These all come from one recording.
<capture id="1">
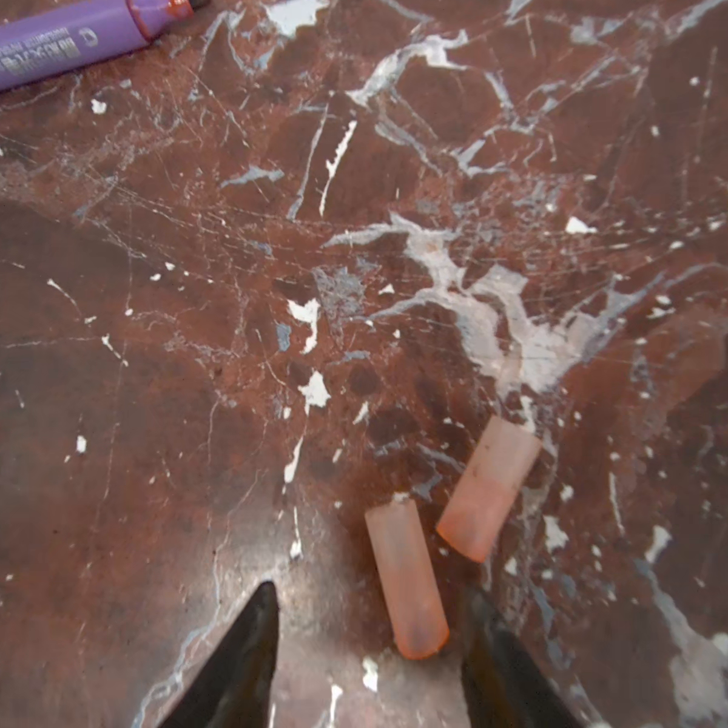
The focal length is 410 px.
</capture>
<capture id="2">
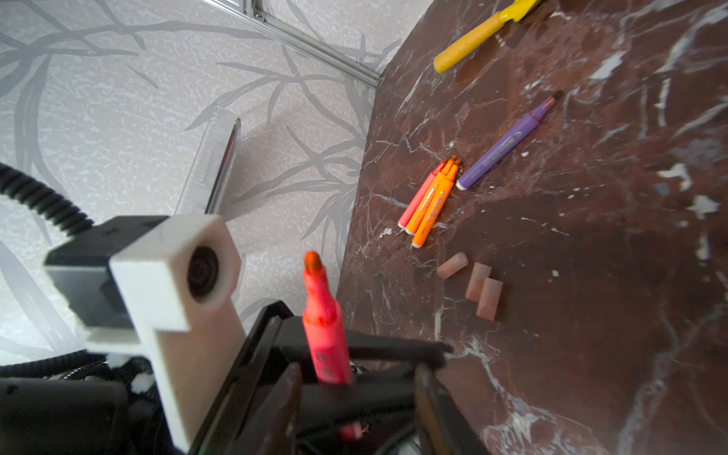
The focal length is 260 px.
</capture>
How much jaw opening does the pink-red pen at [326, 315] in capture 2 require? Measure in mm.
15 millimetres
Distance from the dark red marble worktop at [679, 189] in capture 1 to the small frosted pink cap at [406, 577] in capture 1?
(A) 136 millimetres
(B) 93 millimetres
(A) 136 millimetres
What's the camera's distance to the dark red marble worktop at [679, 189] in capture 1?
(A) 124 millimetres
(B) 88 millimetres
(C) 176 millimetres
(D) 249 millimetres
(A) 124 millimetres
